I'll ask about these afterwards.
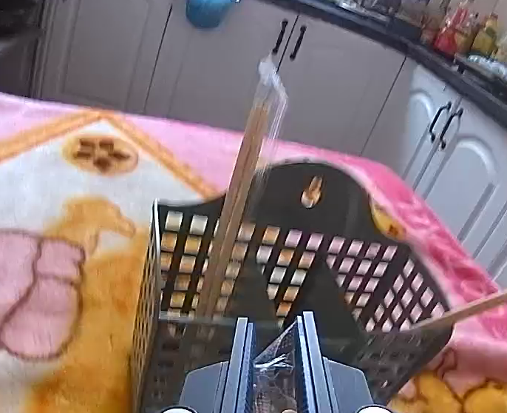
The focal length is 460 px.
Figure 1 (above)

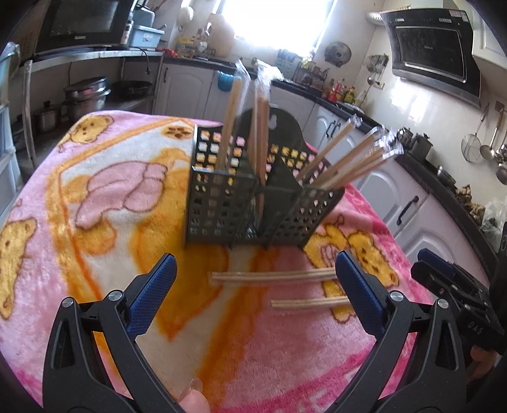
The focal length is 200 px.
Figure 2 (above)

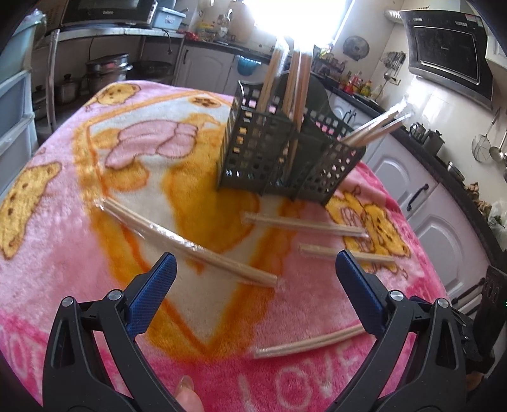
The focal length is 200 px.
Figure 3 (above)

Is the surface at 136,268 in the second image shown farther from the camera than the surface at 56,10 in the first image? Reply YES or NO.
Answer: NO
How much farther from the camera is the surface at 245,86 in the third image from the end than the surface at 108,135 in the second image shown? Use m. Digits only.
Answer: 1.20
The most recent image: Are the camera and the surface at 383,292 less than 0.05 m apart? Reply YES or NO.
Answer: NO
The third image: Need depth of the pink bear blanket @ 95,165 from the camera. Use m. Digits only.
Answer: 0.19
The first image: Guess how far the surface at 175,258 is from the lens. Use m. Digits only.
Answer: 0.26
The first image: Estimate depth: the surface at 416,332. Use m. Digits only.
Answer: 0.24
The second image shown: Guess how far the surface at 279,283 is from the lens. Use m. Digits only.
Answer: 0.22
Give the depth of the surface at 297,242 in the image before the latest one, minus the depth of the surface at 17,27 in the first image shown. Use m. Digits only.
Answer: -0.95
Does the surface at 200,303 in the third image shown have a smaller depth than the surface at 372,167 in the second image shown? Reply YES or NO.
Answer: YES
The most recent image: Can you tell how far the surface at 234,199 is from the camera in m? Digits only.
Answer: 0.24
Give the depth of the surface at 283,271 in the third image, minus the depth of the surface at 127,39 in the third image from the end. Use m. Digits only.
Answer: -1.26
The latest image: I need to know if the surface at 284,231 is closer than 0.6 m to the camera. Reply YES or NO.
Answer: YES
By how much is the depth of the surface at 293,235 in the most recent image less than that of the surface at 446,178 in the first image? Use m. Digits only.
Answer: 0.90
